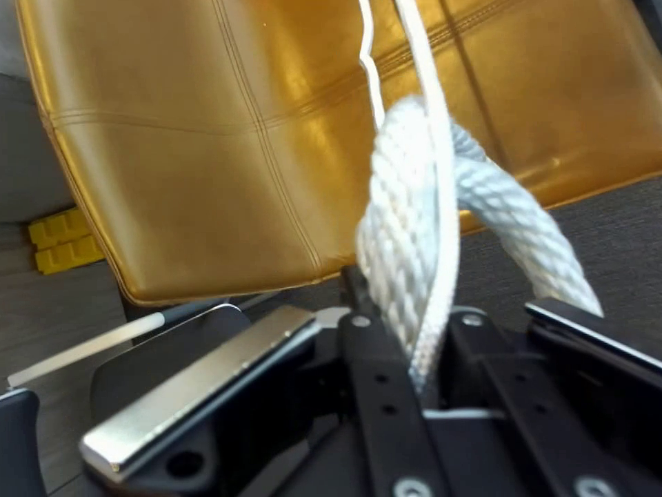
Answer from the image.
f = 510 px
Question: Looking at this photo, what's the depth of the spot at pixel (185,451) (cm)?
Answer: Depth: 8.7 centimetres.

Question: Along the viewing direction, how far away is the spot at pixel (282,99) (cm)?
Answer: 63.2 centimetres or so.

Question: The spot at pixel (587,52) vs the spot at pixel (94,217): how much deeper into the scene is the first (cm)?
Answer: The spot at pixel (587,52) sits 14.0 centimetres further back.

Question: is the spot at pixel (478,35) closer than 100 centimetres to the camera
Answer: yes

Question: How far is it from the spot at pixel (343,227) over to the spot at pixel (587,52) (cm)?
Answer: Straight line: 30.9 centimetres.

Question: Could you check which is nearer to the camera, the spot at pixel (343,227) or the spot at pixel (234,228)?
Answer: The spot at pixel (234,228) is the nearer one.

